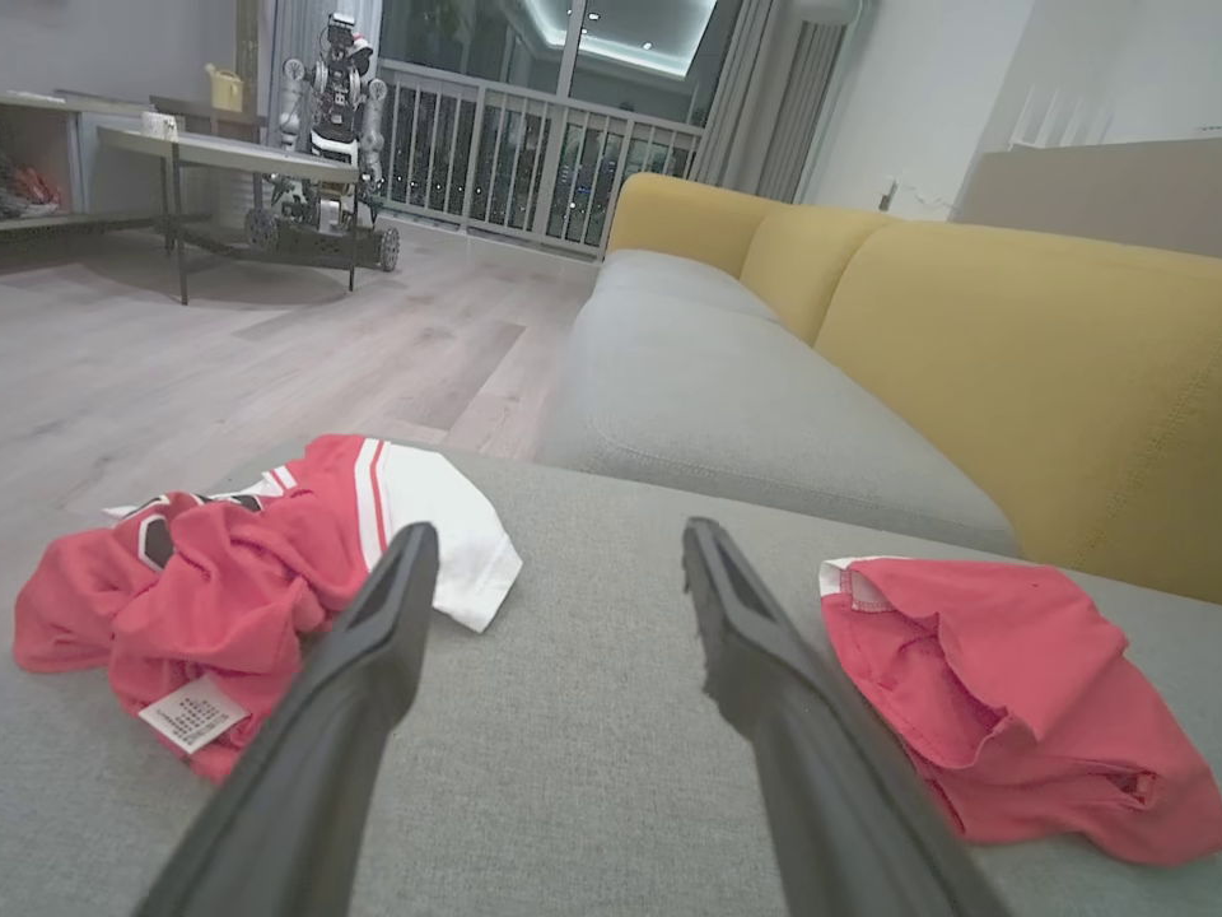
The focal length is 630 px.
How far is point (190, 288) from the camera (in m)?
2.062
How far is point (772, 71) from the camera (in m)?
3.199
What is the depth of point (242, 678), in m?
0.245
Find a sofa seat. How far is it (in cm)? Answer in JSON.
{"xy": [705, 409], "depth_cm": 78.8}
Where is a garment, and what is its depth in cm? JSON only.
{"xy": [175, 596], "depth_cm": 23.8}
